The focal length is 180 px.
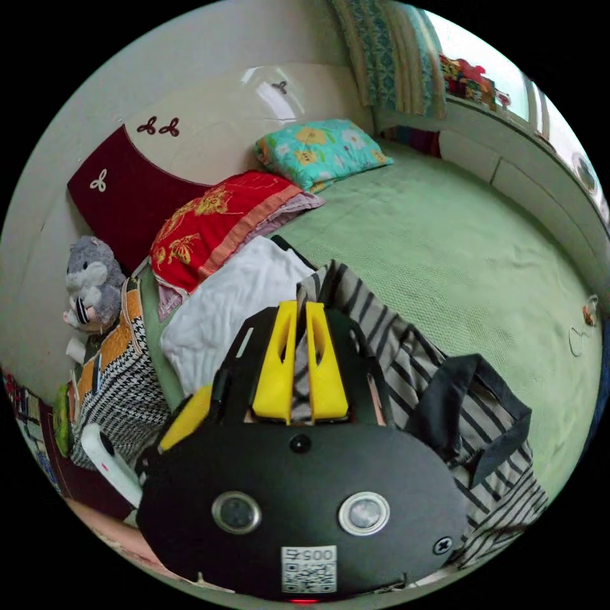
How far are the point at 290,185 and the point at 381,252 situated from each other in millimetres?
426

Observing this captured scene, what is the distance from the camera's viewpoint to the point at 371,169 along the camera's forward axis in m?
0.699

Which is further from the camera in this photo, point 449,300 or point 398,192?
point 398,192

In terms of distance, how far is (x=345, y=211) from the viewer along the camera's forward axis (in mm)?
560

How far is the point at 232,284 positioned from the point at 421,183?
2.940 feet

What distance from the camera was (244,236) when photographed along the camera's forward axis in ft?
1.771

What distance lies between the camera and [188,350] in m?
0.340

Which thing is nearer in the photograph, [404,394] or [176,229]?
[404,394]

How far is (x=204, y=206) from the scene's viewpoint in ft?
1.662

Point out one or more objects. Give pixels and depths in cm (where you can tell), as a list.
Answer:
- headboard (190, 159)
- black gray striped t-shirt (406, 356): 29.8 cm
- green bedspread (457, 255): 38.9 cm

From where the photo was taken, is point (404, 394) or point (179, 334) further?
point (179, 334)

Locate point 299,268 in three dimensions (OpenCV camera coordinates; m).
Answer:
(-0.017, -0.087, 0.373)

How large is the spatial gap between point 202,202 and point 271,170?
36.4cm

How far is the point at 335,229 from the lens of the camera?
524mm

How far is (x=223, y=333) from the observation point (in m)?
0.332

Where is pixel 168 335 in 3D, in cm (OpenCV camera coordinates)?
(-33.4, 6.2, 34.5)

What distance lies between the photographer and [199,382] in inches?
12.67

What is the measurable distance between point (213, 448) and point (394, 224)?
0.625 meters
